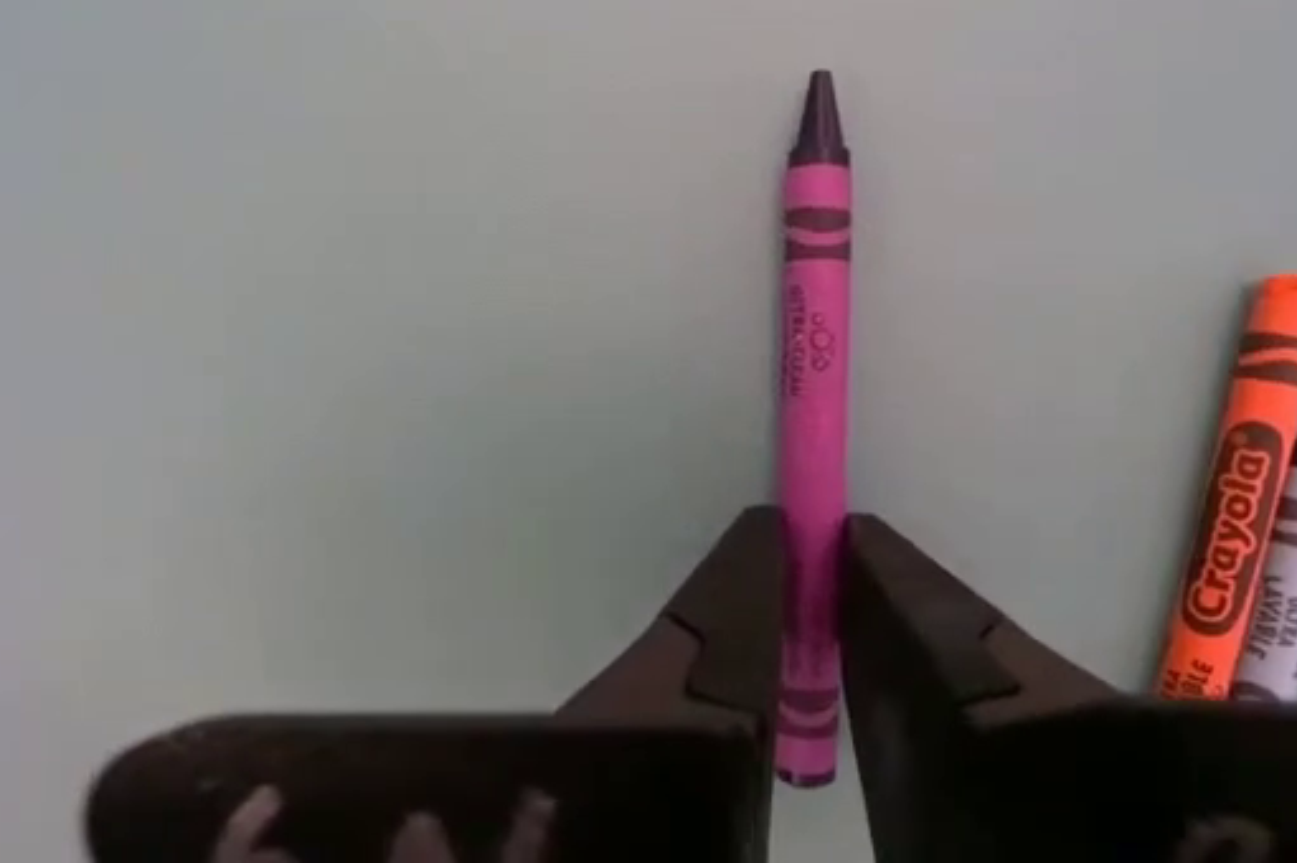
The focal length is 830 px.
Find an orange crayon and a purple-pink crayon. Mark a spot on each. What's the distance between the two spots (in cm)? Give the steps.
Orange crayon: at (1239, 521), depth ≈ 11.3 cm
Purple-pink crayon: at (816, 354), depth ≈ 10.7 cm
Difference in the image plane ≈ 6.3 cm
Depth difference = 11.3 − 10.7 = 0.6 cm
Distance = √(difference in the image plane² + depth difference²) = √(6.3² + 0.6²) = 6.3 cm
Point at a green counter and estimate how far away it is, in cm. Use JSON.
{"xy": [280, 331], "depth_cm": 11.0}
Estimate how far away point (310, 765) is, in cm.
3.5
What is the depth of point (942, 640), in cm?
7.3
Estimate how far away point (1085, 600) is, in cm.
12.0
